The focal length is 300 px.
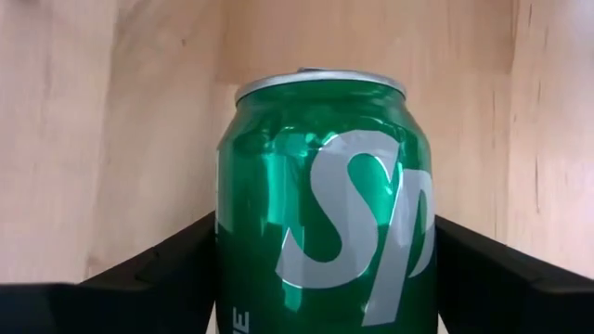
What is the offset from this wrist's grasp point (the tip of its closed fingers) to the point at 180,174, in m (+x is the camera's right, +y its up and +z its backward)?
(-0.061, 0.016, -0.022)

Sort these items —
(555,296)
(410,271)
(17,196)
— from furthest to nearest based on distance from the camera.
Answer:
(17,196) → (410,271) → (555,296)

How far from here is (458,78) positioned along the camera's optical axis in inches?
5.61

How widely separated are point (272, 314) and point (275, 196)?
28 millimetres

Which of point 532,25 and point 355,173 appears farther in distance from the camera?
point 532,25

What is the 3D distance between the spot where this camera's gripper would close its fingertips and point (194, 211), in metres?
0.059

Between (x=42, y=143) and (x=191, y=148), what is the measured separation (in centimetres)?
6.4

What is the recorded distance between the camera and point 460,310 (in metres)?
0.078

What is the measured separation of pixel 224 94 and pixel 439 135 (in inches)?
3.99

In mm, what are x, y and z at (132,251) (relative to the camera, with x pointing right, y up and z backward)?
(-70, -36, -129)

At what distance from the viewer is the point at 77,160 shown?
0.422 feet

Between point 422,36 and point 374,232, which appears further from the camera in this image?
point 422,36

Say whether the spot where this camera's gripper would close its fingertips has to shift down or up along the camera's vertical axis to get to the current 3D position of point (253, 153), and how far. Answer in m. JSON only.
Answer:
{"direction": "up", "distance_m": 0.022}

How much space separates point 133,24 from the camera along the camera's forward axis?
0.438 ft

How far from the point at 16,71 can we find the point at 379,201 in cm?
16.0

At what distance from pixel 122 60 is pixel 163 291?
11.3 cm

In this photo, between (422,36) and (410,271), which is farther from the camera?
(422,36)

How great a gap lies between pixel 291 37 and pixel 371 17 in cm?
4.0

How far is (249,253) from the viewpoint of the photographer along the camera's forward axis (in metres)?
0.074

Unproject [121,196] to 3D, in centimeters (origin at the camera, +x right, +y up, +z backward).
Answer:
(-7.5, -1.2, -12.9)

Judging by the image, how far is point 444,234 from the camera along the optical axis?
0.084 m

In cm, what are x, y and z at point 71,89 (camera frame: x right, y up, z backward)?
(-9.8, 3.4, -13.0)

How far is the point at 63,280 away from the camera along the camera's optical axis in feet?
0.414

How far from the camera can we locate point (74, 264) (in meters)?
0.127

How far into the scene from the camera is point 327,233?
0.070 meters

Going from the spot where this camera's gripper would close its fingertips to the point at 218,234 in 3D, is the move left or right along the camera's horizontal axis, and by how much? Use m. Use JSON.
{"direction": "left", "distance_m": 0.032}

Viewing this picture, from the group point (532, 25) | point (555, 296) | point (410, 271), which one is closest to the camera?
point (555, 296)
